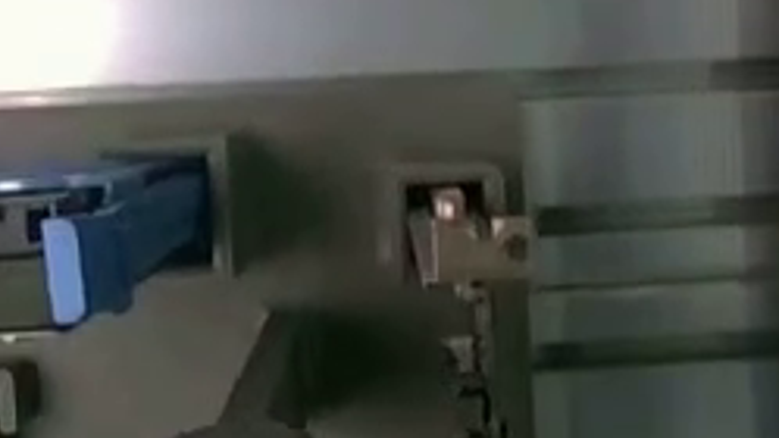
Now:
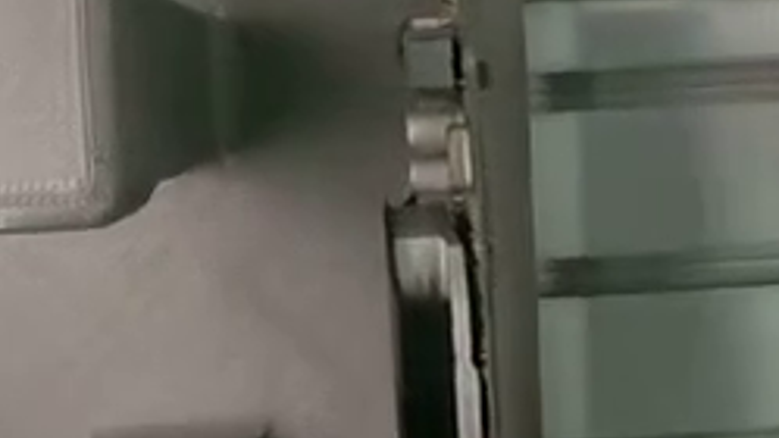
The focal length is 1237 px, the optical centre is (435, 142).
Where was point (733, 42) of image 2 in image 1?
[680, 319]
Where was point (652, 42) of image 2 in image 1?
[622, 319]
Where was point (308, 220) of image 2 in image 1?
out of view
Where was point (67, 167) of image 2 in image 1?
out of view
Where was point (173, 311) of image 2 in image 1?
out of view
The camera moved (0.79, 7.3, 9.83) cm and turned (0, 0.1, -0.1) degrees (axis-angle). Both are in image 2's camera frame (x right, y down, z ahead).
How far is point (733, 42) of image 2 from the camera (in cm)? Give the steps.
Same point in image 1: (680, 319)
Lens distortion: small
Without the rotation = (680, 319) rotated by (0, -0.1, 0.1) degrees = (677, 319)
Disparity in y = 319 - 42 = 277 px
Pixels from centre = 319 - 142 = 177 px
Depth = (focal length * move down - pixels from centre * move ahead) / disparity = (1237 * 7.3 - 177 * 9.83) / 277 = (9030.1 - 1739.91) / 277 = 7290.19 / 277 = 26.3 cm
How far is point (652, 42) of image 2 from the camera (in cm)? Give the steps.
Same point in image 1: (622, 319)
Lens distortion: small
Without the rotation = (622, 319) rotated by (0, -0.1, 0.1) degrees = (619, 319)
Disparity in y = 319 - 42 = 277 px
Pixels from centre = 319 - 142 = 177 px
Depth = (focal length * move down - pixels from centre * move ahead) / disparity = (1237 * 7.3 - 177 * 9.83) / 277 = (9030.1 - 1739.91) / 277 = 7290.19 / 277 = 26.3 cm
